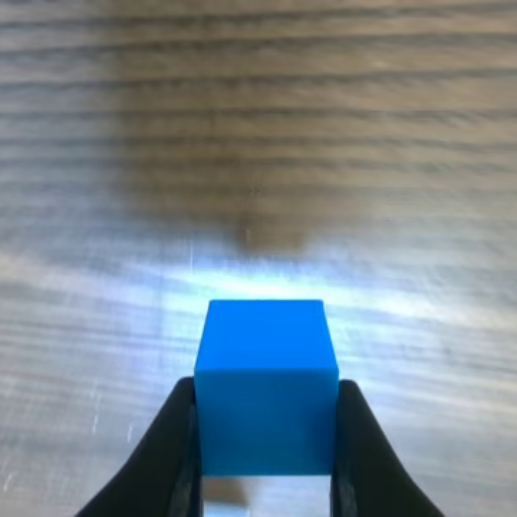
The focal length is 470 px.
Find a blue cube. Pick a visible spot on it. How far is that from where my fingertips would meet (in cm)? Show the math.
Where the fingertips would meet: at (266, 408), depth ≈ 9.9 cm
Blue cube: at (264, 372), depth ≈ 8.3 cm
Ahead = object depth - fingertip depth = 8.3 - 9.9 = -1.6 cm
Right of the fingertips ≈ 0.0 cm
Down from the fingertips ≈ -1.1 cm
Straight-line distance = sqrt(ahead^2 + right^2 + down^2) = sqrt((-1.6)^2 + 0.0^2 + (-1.1)^2) = 1.9 cm
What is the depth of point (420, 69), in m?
0.133
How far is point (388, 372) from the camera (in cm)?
16.4
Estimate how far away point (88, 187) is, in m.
0.142
